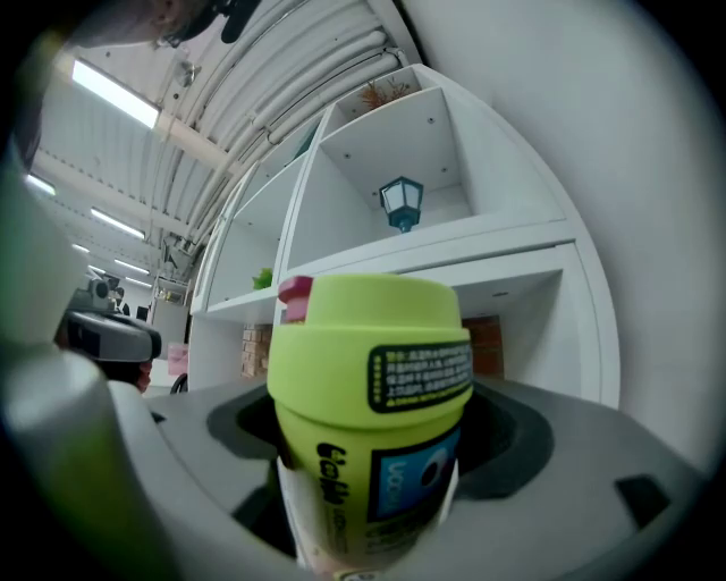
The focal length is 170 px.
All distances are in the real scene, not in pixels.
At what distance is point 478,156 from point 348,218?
10.41 inches

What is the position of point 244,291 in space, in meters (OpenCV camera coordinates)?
(-0.415, 0.007, 0.506)

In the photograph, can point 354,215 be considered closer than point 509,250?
No

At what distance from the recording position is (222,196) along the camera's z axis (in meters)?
1.355

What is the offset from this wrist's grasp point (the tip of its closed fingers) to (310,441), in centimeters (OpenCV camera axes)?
(-1.3, 0.1, -6.0)

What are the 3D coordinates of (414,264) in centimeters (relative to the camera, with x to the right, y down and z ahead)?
(3.5, -1.8, 12.3)

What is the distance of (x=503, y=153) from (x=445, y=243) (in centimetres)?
12.3

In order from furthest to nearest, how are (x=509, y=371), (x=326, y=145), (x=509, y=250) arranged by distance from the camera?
(x=326, y=145) → (x=509, y=371) → (x=509, y=250)

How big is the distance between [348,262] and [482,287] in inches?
4.40

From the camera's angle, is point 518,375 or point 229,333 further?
point 229,333

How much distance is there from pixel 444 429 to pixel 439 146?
44.5cm

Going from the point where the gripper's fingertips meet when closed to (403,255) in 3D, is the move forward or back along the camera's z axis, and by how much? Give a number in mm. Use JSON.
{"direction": "forward", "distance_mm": 23}

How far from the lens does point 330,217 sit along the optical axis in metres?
0.297

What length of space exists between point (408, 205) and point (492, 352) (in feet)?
1.135

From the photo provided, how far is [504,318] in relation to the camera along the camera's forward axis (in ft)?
0.743

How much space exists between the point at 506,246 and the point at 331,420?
0.133 metres

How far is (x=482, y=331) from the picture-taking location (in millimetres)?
334

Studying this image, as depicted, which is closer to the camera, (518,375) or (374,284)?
(374,284)

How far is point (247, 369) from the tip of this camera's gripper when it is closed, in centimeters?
95.8

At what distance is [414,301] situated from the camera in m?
0.058

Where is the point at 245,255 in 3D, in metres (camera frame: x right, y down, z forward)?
(-0.427, -0.116, 0.521)

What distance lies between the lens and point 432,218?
0.390 m

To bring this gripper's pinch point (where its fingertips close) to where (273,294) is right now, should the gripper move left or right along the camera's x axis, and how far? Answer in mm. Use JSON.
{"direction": "left", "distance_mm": 114}

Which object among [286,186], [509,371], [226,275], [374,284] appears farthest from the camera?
[226,275]

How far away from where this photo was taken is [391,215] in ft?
0.863

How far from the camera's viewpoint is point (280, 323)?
0.607 ft

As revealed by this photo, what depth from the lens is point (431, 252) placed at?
0.119 metres
